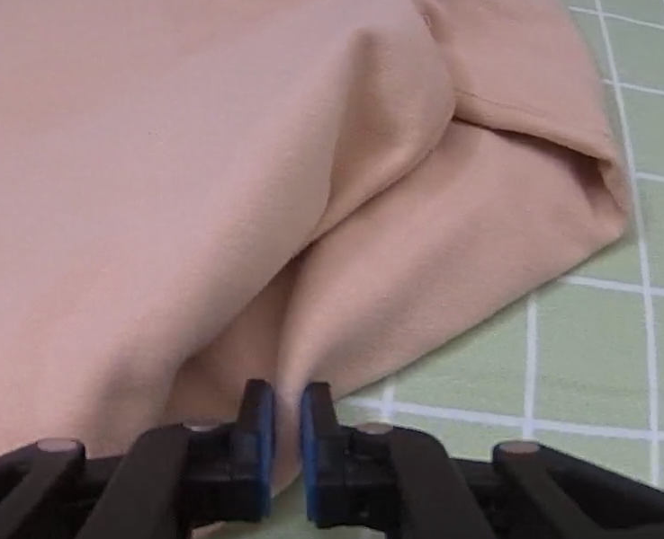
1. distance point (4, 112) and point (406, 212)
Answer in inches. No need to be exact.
Best guess: 5in.
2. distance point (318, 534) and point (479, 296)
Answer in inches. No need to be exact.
Best guess: 3in.
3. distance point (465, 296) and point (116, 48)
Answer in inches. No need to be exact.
Best guess: 6in.
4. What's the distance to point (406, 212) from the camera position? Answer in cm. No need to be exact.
18cm or so.
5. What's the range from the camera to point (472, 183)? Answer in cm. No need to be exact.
It's about 19cm away.
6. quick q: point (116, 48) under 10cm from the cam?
no
